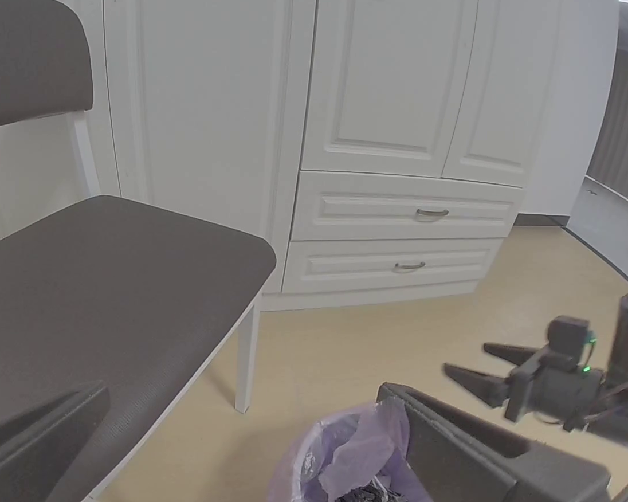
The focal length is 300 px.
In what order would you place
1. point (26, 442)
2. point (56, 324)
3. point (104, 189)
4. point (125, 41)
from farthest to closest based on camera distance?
1. point (104, 189)
2. point (125, 41)
3. point (56, 324)
4. point (26, 442)

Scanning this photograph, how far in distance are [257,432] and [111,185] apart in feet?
2.064

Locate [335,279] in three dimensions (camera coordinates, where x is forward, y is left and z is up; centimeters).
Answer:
(88.6, -6.4, -8.3)

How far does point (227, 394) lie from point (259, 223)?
415 millimetres

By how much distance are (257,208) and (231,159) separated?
134 mm

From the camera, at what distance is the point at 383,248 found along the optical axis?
0.864 m

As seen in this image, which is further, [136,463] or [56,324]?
[136,463]

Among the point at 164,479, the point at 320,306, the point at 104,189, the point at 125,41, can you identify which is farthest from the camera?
the point at 320,306

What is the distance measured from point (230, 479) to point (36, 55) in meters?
0.808

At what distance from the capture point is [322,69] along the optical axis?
54.7 cm

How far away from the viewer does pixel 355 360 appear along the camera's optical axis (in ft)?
2.631

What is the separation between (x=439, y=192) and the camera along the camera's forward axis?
804mm

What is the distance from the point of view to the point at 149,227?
375mm

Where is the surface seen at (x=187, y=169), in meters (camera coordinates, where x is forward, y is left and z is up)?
(0.573, 0.263, 0.175)

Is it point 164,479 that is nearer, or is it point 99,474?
point 99,474

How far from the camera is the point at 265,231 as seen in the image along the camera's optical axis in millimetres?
723

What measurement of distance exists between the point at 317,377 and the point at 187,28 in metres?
0.824

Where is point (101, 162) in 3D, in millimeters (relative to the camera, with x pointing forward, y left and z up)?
(498, 435, 189)

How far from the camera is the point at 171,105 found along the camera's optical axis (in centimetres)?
49.1

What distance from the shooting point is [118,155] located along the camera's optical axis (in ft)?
1.654

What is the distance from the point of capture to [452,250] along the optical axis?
96.4 centimetres

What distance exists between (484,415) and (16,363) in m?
0.968

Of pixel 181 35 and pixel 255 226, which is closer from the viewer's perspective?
pixel 181 35
